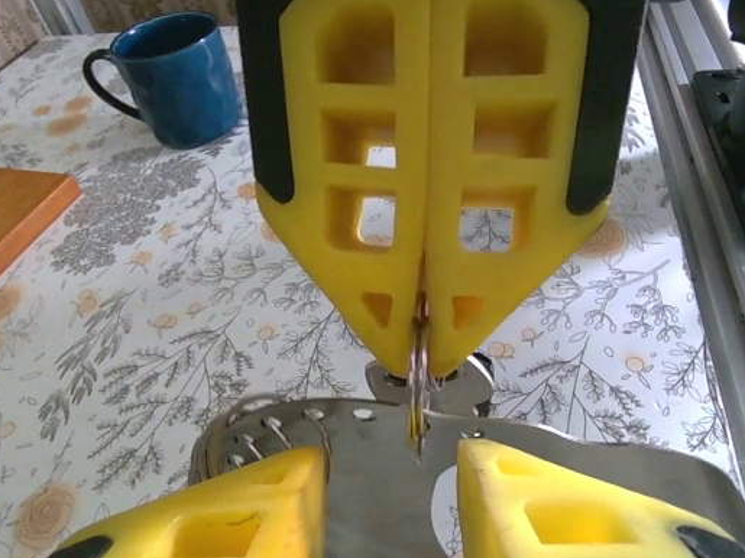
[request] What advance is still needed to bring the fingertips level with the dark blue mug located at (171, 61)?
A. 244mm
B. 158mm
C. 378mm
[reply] C.
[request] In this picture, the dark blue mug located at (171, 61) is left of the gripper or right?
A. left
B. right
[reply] A.
